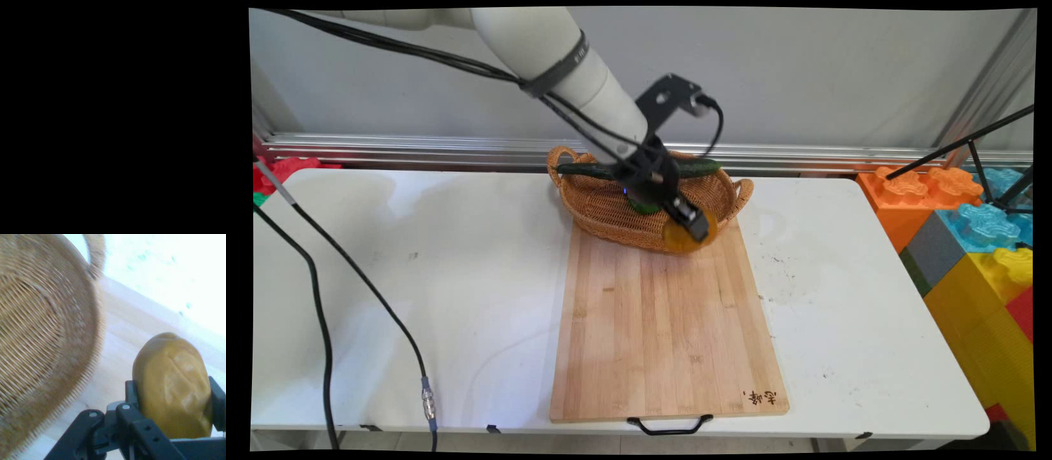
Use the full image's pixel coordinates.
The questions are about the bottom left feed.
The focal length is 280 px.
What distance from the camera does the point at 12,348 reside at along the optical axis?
0.337m

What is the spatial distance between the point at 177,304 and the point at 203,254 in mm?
88

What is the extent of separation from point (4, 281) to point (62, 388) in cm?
15.3

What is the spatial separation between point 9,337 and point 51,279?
86 millimetres

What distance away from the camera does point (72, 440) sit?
111mm

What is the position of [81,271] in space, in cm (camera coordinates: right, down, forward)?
(-3.5, -8.3, 31.3)

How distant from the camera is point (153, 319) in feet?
1.223

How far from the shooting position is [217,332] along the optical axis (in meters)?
0.380

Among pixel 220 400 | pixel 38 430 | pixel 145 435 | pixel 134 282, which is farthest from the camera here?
pixel 134 282

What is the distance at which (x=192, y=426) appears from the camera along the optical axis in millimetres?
143

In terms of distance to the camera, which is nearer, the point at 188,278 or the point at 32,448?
the point at 32,448

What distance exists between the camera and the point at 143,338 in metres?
0.365

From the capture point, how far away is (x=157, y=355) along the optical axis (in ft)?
0.511

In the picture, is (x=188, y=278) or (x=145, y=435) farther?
(x=188, y=278)

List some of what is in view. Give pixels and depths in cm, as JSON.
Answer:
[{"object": "board", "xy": [118, 356], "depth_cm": 35.6}, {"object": "basket", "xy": [23, 337], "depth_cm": 34.3}, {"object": "potato", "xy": [172, 384], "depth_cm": 14.8}]

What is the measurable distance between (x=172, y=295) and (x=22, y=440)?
0.255 metres

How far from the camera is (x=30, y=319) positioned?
0.347m

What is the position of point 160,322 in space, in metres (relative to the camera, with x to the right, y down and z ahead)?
(0.062, -0.033, 0.373)
